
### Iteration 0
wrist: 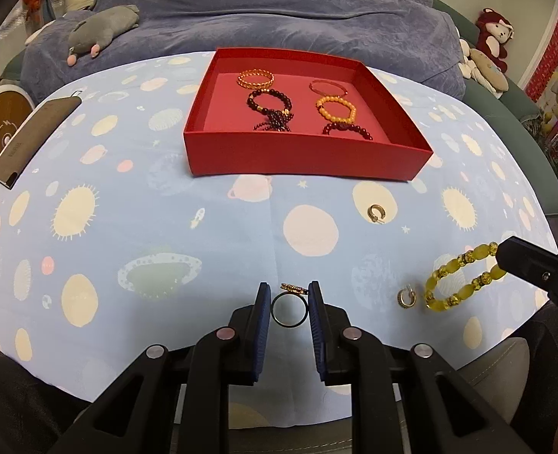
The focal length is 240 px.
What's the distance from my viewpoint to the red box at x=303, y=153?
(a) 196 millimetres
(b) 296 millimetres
a
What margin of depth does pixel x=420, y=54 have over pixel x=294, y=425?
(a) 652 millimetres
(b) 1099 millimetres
a

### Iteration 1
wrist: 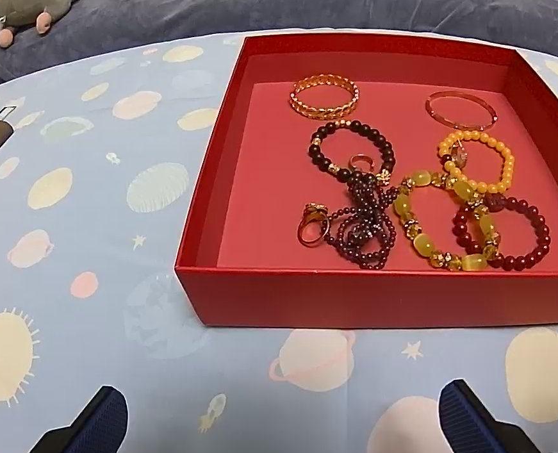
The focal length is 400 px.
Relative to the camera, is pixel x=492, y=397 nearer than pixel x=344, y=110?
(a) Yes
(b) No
a
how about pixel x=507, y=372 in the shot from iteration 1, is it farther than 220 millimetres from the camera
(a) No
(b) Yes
a
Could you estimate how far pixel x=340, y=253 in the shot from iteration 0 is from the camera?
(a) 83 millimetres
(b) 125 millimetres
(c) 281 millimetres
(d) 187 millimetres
d
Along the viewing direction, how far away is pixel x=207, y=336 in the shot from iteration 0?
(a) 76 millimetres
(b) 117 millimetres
a
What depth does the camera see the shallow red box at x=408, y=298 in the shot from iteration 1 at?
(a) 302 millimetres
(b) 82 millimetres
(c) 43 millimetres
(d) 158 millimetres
d
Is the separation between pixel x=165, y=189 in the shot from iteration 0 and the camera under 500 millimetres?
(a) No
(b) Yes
b
